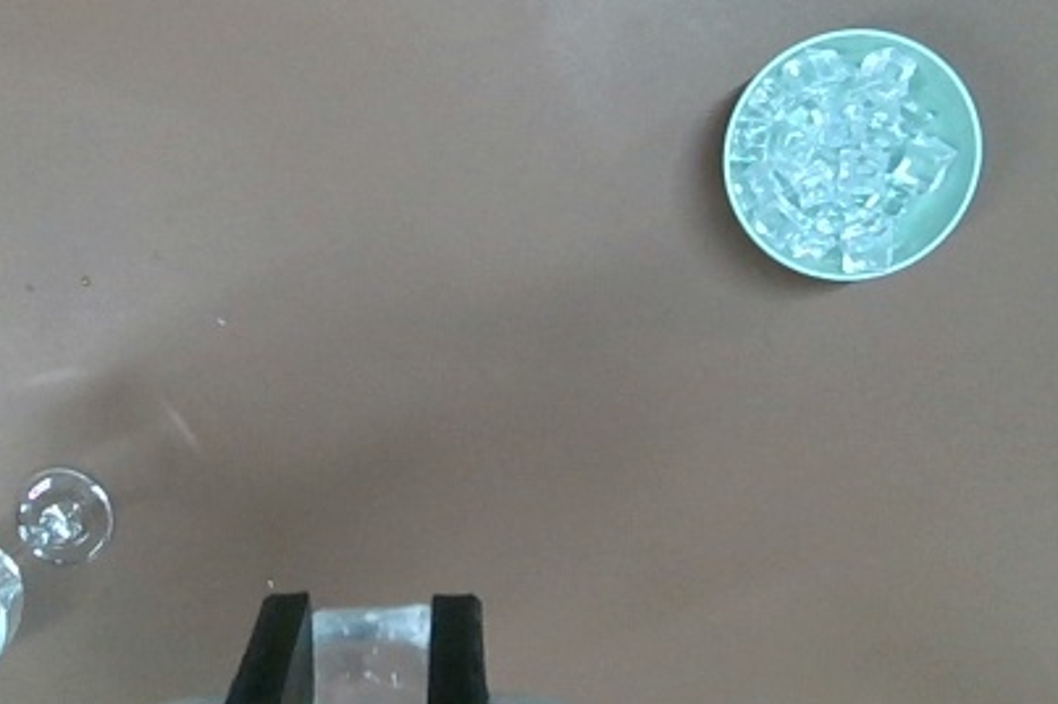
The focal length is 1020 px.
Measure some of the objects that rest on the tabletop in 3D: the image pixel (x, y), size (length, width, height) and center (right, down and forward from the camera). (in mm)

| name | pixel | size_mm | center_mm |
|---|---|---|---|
| mint green bowl | [935, 85] | [134, 133, 52] | [175, -111, 580] |

